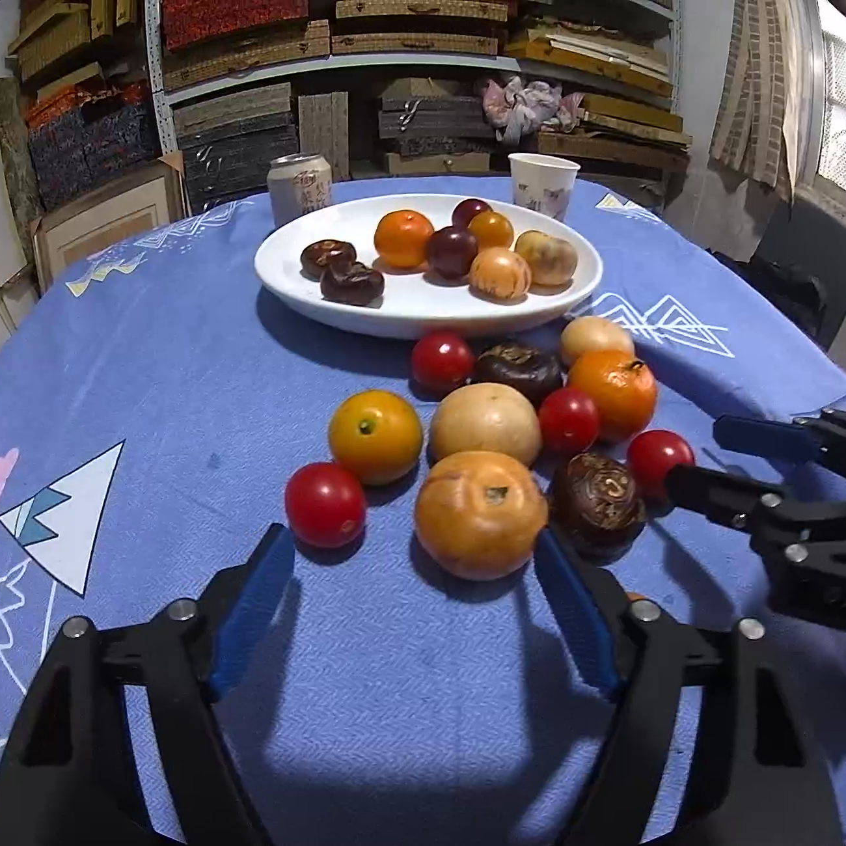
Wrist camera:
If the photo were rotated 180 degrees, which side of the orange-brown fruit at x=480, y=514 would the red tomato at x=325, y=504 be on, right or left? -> right
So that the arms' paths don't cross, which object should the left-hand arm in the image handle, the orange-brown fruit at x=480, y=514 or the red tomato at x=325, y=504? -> the red tomato
